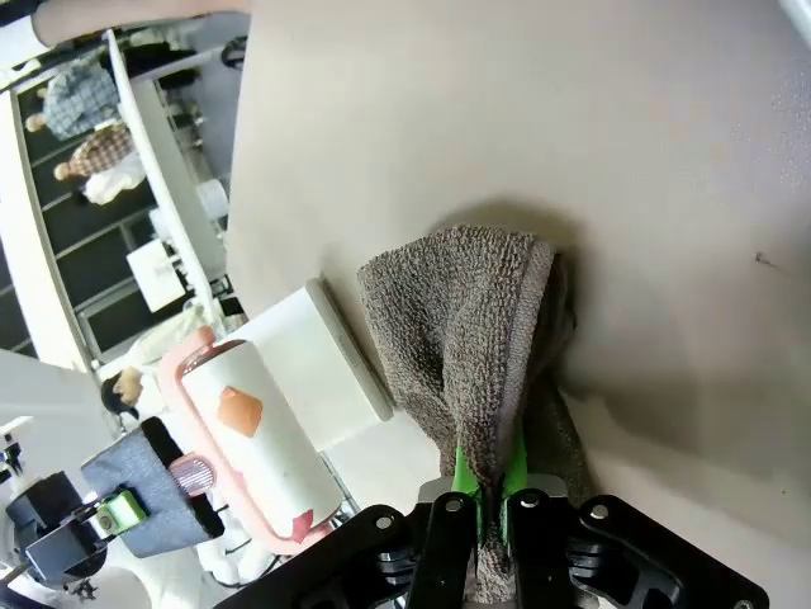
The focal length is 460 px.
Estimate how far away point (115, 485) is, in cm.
23.3
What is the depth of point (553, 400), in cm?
13.9
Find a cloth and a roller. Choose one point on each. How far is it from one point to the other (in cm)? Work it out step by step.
Cloth: at (469, 329), depth ≈ 11.8 cm
Roller: at (246, 424), depth ≈ 21.6 cm
Offset across the image ≈ 10.6 cm
Depth offset = 21.6 - 11.8 = 9.8 cm
Total distance = sqrt(offset across the image^2 + depth offset^2) = sqrt(10.6^2 + 9.8^2) = 14.4 cm
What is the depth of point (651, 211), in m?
0.087
